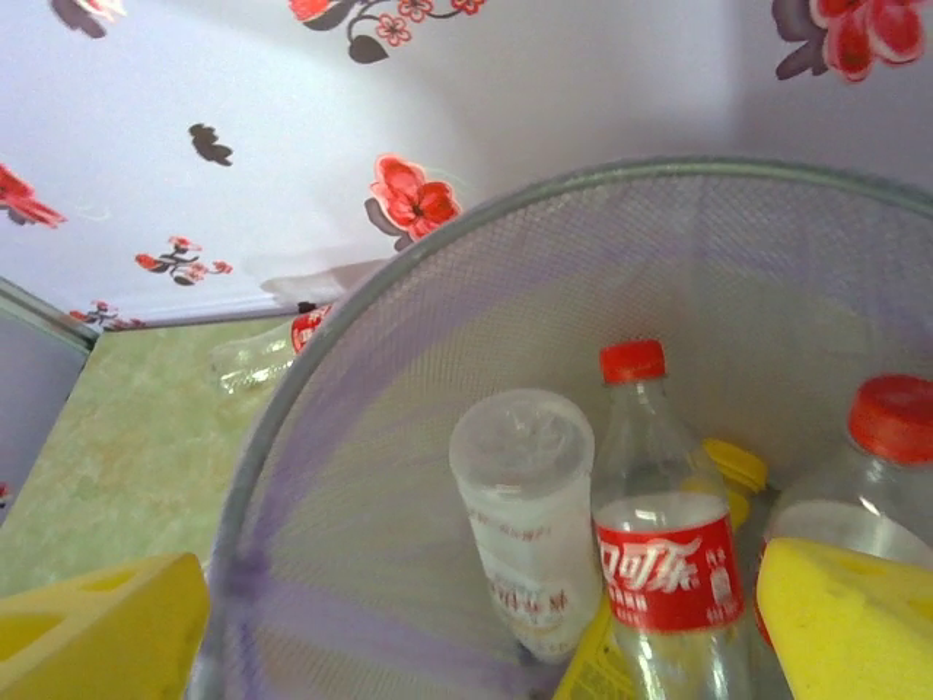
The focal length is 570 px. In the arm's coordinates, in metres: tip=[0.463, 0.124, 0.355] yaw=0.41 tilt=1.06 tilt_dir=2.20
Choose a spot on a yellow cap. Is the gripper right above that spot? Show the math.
Yellow cap: pixel (738, 465)
Spot straight below the gripper: (648, 669)
Error right in the image: about 0.064 m
Error up in the image: about 0.105 m
Image right, in the arm's axes = (cos(yaw), sin(yaw)) = (cos(0.41), sin(0.41)) = (0.917, 0.399)
Image up, in the arm's axes = (-sin(yaw), cos(yaw)) = (-0.399, 0.917)
Move = error right * image right + error up * image up = 0.064 * (0.917, 0.399) + 0.105 * (-0.399, 0.917) = (0.017, 0.122) m
Target = tip + move = (0.463, 0.124) + (0.017, 0.122) = (0.480, 0.246) m
Length of the move = sqrt(0.017^2 + 0.122^2) = 0.123 m
Lined up (within 0.02 m)? 0.123 >= 0.02, so no
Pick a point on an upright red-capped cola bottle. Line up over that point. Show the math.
Upright red-capped cola bottle: pixel (659, 568)
Spot straight below the gripper: (648, 669)
Error right in the image: about 0.016 m
Error up in the image: about 0.036 m
Image right, in the arm's axes = (cos(yaw), sin(yaw)) = (cos(0.41), sin(0.41)) = (0.917, 0.399)
Image up, in the arm's axes = (-sin(yaw), cos(yaw)) = (-0.399, 0.917)
Move = error right * image right + error up * image up = 0.016 * (0.917, 0.399) + 0.036 * (-0.399, 0.917) = (0.000, 0.039) m
Target = tip + move = (0.463, 0.124) + (0.000, 0.039) = (0.463, 0.163) m
Length of the move = sqrt(0.000^2 + 0.039^2) = 0.039 m
Lined up already (within 0.02 m)? 0.039 >= 0.02, so no
